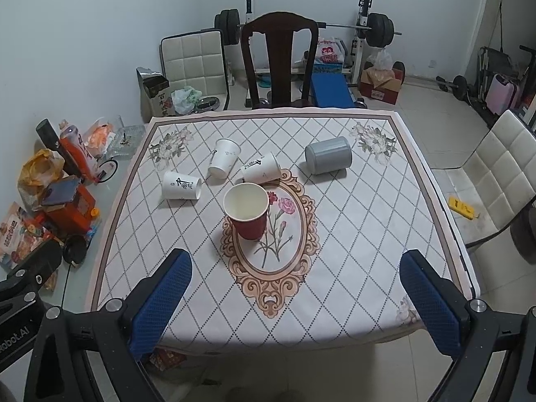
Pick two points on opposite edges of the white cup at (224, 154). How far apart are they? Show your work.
Real size ≈ 10.3 cm
Endpoints: (213, 176), (231, 141)
Size in pixels = sqrt((231 - 213)^2 + (176 - 141)^2) = 39 px
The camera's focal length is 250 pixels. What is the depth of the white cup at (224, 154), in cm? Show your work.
Depth = focal length * real size / size in pixels = 250 * 10.3 / 39 = 66.0 cm
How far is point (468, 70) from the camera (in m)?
2.398
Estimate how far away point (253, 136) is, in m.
0.755
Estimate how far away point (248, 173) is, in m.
0.594
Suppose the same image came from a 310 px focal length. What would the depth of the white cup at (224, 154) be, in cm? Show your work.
Depth = focal length * real size / size in pixels = 310 * 10.3 / 39 = 81.9 cm
